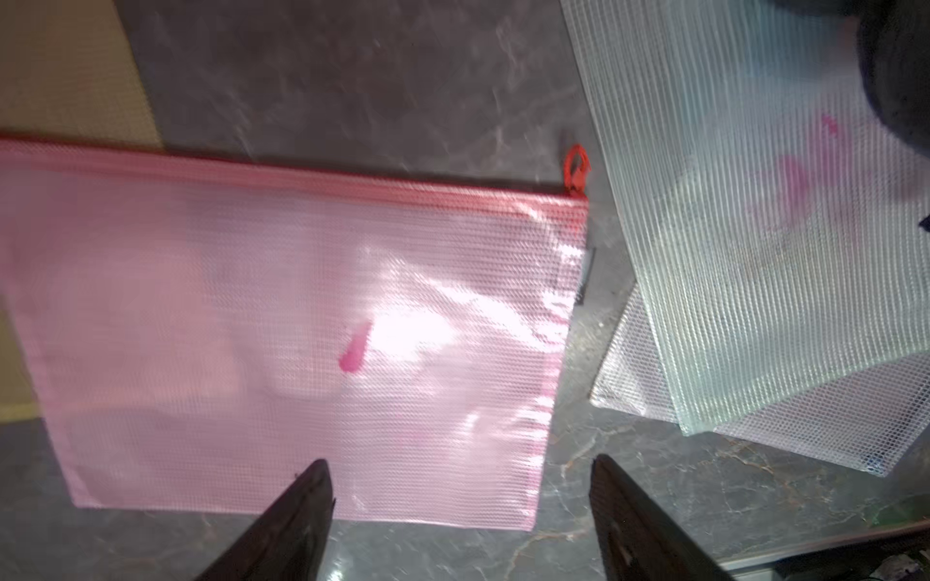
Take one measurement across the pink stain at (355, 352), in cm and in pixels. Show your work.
True size ~ 3.6 cm
Opposite edges: (345, 371), (372, 323)
Size in pixels = sqrt((372 - 345)**2 + (371 - 323)**2) = 55 px
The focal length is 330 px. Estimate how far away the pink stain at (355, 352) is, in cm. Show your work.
Distance = focal length * true size / size in pixels = 330 * 3.6 / 55 = 21.6 cm
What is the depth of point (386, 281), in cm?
19.7
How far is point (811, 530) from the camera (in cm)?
26.5
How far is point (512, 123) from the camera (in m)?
0.176
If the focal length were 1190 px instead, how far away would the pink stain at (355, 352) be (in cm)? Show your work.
Distance = focal length * true size / size in pixels = 1190 * 3.6 / 55 = 77.9 cm
